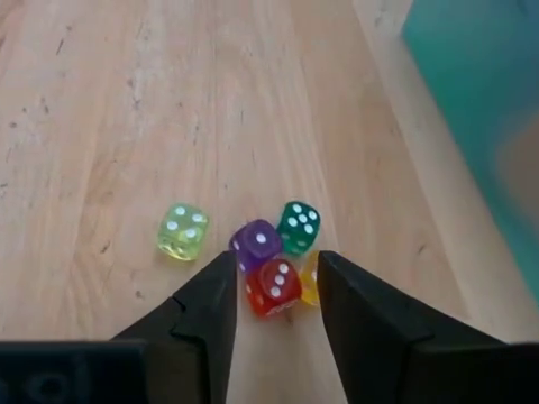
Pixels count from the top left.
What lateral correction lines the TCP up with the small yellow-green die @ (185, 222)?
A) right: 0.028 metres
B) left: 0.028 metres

B

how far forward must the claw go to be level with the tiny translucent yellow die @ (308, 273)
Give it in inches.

0.5 inches

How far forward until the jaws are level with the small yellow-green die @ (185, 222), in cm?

0.8 centimetres

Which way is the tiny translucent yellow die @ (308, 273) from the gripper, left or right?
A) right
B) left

A

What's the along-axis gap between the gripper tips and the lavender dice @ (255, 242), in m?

0.010 metres

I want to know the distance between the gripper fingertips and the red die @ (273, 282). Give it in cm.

0.6 centimetres

